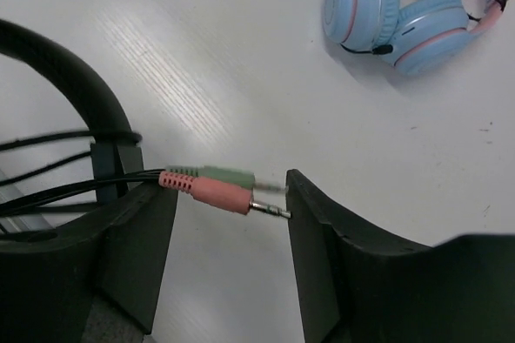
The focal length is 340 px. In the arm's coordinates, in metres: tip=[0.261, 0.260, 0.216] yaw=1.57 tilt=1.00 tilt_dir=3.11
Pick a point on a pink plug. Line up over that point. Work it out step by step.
Pink plug: pixel (185, 184)
Going straight down, the gripper lands at: (230, 175)
Error right in the picture ~ -0.016 m
Error up in the picture ~ -0.003 m
Picture right, in the arm's axes = (cos(yaw), sin(yaw)) = (cos(1.57), sin(1.57)) = (0.001, 1.000)
Picture up, in the arm's axes = (-sin(yaw), cos(yaw)) = (-1.000, 0.001)
Move = error right * picture right + error up * picture up = -0.016 * (0.001, 1.000) + (-0.003) * (-1.000, 0.001) = (0.003, -0.016) m
New position = tip + move = (0.261, 0.260) + (0.003, -0.016) = (0.264, 0.244) m
Length of the move = sqrt(0.003**2 + (-0.016)**2) = 0.016 m
Lined up before moving (within 0.02 m)? 0.016 < 0.02, so yes
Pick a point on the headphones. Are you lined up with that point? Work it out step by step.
Headphones: pixel (417, 36)
Going straight down, the gripper lands at: (230, 175)
Error right in the picture ~ 0.167 m
Error up in the picture ~ 0.124 m
Picture right, in the arm's axes = (cos(yaw), sin(yaw)) = (cos(1.57), sin(1.57)) = (0.001, 1.000)
Picture up, in the arm's axes = (-sin(yaw), cos(yaw)) = (-1.000, 0.001)
Move = error right * picture right + error up * picture up = 0.167 * (0.001, 1.000) + 0.124 * (-1.000, 0.001) = (-0.124, 0.167) m
New position = tip + move = (0.261, 0.260) + (-0.124, 0.167) = (0.137, 0.427) m
Length of the move = sqrt((-0.124)**2 + 0.167**2) = 0.208 m
Lined up (within 0.02 m)? 0.208 >= 0.02, so no
